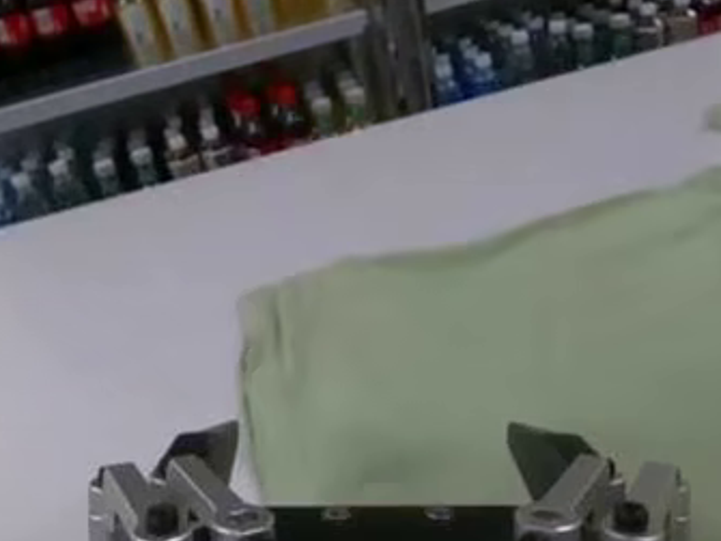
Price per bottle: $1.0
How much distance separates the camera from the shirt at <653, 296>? around 33.5cm
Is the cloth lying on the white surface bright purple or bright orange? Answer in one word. Green
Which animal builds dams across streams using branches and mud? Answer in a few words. The beaver
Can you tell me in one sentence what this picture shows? A two-jawed gripper is held over a light green piece of fabric on a white surface, with shelves of bottled drinks in the background.
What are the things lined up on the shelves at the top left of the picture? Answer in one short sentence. They are rows of bottles.
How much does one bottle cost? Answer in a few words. $1.0 per bottle
